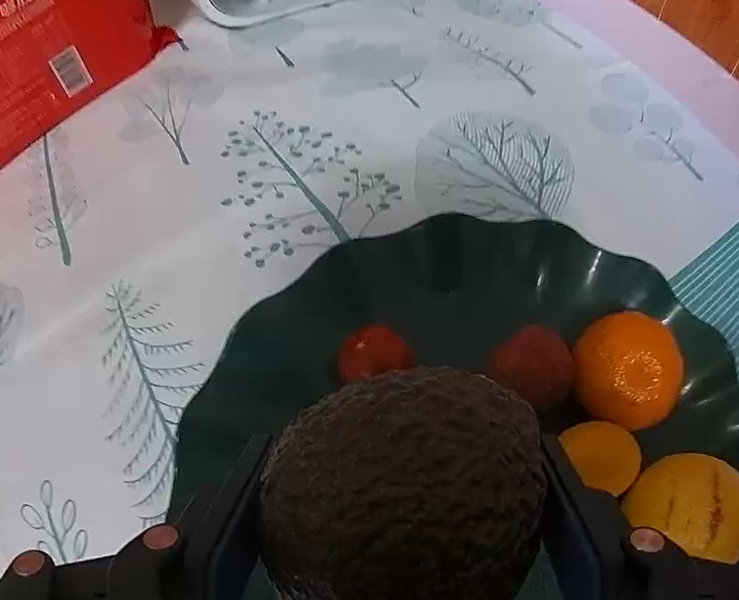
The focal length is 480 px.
1. The surface at (598, 325): more than 20 centimeters from the lens or not?
1: No
2: Yes
1: No
2. Length of the straight line joining the surface at (288, 395) and the surface at (695, 26)?
1: 91.8 centimeters
2: 377.8 centimeters
3: 766.5 centimeters
4: 186.2 centimeters
4: 186.2 centimeters
3. depth from camera for the surface at (584, 415)
1: 9.6 centimeters
2: 17.2 centimeters
2: 17.2 centimeters
4. Give me the range from the camera to the surface at (673, 52).
1: 47.1 centimeters
2: 31.2 centimeters
2: 31.2 centimeters
